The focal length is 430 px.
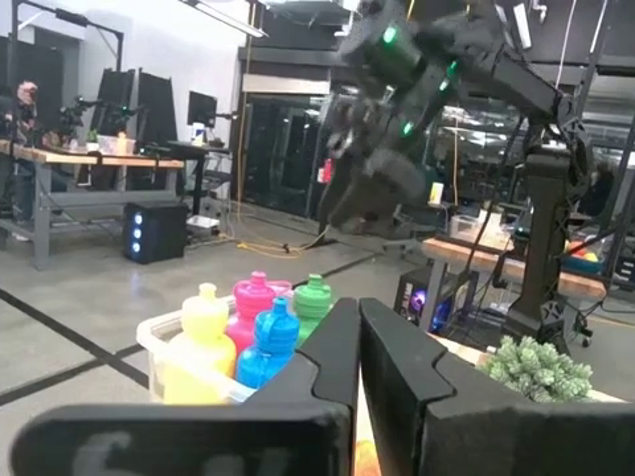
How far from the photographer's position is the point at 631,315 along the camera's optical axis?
150.09 inches

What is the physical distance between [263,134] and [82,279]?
10.029ft

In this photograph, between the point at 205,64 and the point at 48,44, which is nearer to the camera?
the point at 48,44

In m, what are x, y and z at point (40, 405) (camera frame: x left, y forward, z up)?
(1.139, 1.753, -0.688)

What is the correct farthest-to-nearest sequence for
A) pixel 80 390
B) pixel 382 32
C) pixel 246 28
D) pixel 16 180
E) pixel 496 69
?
pixel 246 28
pixel 16 180
pixel 80 390
pixel 496 69
pixel 382 32

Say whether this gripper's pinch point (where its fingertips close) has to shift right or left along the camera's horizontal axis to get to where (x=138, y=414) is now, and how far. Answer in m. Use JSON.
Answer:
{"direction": "left", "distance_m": 0.026}

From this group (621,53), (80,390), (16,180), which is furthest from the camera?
(621,53)

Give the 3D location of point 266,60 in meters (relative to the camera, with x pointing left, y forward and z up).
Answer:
(0.625, 5.282, 2.185)

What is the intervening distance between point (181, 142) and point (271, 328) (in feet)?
12.826

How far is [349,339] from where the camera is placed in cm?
8.0

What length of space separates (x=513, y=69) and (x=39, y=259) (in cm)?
348.2

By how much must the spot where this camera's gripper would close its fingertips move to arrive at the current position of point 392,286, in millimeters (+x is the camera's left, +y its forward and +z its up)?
(-699, 3956, -439)

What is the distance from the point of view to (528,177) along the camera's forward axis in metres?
0.626

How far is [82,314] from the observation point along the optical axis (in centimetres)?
256.2

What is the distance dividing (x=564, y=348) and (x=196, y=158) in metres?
3.689

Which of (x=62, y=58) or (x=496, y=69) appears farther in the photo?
(x=62, y=58)

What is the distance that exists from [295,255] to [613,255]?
321.8cm

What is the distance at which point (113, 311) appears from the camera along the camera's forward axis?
266.0cm

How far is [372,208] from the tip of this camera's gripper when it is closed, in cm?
37.8

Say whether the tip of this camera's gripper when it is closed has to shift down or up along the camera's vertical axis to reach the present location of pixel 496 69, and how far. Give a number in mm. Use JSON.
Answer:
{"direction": "up", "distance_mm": 214}

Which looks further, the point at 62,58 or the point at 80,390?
the point at 62,58

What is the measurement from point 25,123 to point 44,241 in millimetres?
928

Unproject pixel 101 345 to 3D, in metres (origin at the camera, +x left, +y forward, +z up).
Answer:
(1.145, 2.267, -0.572)

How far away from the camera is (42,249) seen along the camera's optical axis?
313.7cm

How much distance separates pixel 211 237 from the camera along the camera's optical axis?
15.054ft

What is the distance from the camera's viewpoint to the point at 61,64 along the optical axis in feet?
13.160

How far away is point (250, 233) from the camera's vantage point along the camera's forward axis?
5.064 m
